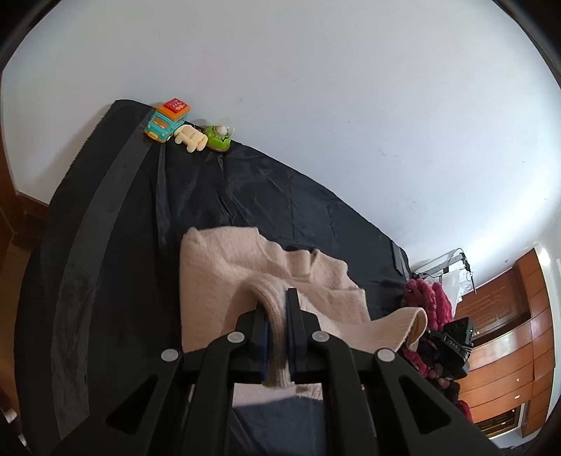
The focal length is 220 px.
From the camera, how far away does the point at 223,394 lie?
1.97 inches

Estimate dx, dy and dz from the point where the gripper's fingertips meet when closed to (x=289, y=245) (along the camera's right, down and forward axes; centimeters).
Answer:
(2.3, -1.6, 27.1)

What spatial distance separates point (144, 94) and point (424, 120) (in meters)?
0.67

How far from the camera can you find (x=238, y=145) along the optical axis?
1.475ft

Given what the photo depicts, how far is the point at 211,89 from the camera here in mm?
348

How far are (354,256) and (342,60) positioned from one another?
47.7cm

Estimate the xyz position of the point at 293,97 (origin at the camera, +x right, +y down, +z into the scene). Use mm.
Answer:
(34, -283, 379)

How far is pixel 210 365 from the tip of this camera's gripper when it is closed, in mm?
74

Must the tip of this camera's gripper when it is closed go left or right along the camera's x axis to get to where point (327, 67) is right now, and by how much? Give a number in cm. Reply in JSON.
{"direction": "right", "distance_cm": 9.8}

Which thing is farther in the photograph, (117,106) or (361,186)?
(361,186)

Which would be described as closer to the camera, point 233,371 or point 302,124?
point 233,371

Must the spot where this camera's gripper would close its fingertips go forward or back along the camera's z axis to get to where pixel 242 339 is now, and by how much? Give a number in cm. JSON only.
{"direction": "back", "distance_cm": 5.4}

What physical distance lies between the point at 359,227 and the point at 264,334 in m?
0.65

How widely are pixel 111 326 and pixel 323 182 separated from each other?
582 mm

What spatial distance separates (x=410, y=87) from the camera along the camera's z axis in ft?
1.07

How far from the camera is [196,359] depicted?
0.225 ft

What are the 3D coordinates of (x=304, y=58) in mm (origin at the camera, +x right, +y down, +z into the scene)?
(52, -333, 303)

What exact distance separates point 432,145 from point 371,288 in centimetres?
45.2

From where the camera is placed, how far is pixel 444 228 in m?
0.83

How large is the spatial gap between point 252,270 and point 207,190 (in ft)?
0.53

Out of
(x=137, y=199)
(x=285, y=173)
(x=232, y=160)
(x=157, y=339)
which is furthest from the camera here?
(x=285, y=173)

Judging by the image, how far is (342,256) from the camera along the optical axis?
0.51m

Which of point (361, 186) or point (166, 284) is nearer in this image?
point (166, 284)

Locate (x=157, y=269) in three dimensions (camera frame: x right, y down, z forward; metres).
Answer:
(-0.143, 0.041, 0.225)

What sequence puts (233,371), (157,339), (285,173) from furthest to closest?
(285,173) > (157,339) > (233,371)

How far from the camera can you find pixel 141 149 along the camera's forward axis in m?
0.28

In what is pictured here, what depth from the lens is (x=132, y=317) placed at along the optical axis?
0.18 meters
